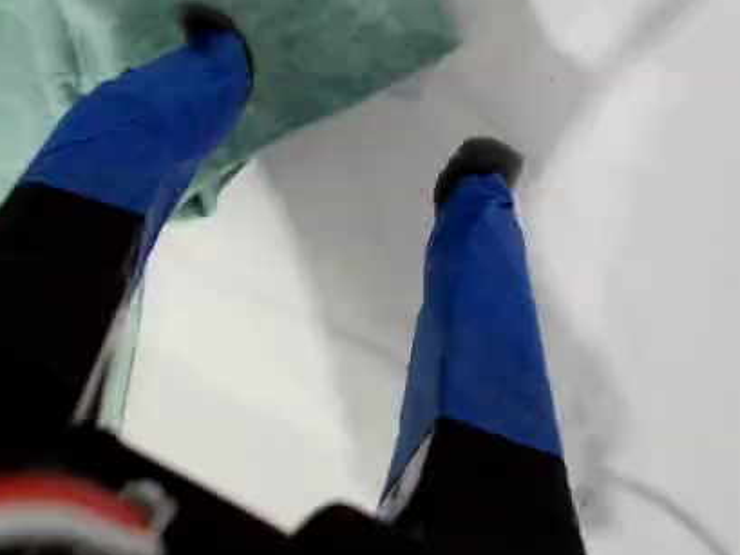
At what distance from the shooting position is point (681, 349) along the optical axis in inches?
7.86

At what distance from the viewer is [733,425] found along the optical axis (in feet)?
0.668

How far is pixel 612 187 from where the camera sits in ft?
0.615

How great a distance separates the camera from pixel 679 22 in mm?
166

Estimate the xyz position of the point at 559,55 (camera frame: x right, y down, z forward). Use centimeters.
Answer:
(3.9, -4.6, 17.8)

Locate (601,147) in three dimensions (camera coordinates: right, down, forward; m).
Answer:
(0.049, -0.028, 0.184)

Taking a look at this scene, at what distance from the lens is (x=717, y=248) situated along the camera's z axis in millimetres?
185

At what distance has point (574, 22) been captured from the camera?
17.4cm

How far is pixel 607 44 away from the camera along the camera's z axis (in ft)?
0.569

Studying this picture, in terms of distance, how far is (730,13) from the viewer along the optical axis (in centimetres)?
16.2

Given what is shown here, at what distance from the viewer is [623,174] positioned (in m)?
0.185

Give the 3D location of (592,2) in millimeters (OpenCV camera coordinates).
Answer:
(44, -54, 171)
